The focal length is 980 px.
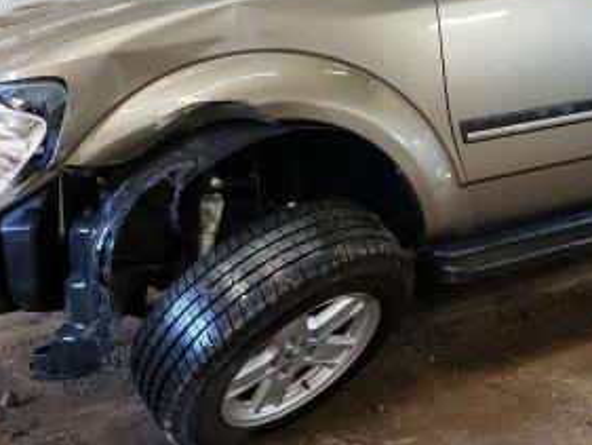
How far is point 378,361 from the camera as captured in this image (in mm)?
3098

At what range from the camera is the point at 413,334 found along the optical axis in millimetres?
3288

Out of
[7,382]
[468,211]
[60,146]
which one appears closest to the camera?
[60,146]

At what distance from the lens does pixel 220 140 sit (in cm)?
237

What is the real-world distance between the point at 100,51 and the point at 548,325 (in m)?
1.74

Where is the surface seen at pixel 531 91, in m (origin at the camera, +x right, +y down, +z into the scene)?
(0.66, -0.36, 2.66)

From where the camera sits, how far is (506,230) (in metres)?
2.83

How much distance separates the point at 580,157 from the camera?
110 inches

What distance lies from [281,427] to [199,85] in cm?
93

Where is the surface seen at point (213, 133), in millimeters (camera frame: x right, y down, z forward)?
(-194, -214, 2385)

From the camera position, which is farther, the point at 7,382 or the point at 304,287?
the point at 7,382

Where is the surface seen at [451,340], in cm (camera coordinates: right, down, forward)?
(51, 38, 320)

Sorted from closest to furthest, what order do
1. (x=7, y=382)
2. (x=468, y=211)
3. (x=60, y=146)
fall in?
(x=60, y=146) → (x=468, y=211) → (x=7, y=382)

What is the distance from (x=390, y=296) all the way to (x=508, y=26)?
2.62ft

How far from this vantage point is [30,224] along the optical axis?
2345mm

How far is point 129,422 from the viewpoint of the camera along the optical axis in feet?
9.57

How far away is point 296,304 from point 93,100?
0.66 m

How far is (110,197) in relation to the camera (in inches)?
92.7

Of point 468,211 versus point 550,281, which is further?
point 550,281

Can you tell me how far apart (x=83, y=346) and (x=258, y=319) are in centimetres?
41

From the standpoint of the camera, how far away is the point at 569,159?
279 centimetres

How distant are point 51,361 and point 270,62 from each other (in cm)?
87

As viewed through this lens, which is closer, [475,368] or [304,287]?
[304,287]
